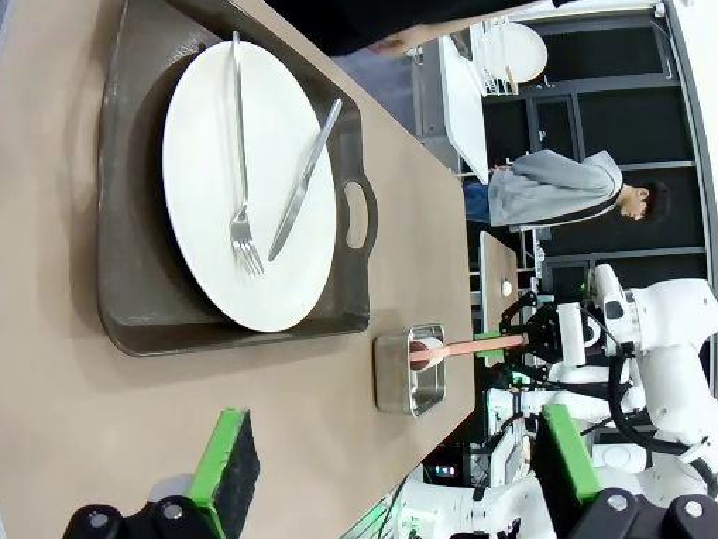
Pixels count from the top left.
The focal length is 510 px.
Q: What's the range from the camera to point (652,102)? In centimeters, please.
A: 369.9 cm
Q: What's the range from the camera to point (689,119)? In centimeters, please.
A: 351.2 cm
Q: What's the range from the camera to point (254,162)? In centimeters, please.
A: 44.5 cm
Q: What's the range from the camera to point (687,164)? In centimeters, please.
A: 354.2 cm
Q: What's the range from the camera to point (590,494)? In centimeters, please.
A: 9.7 cm
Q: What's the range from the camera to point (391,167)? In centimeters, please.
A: 81.8 cm
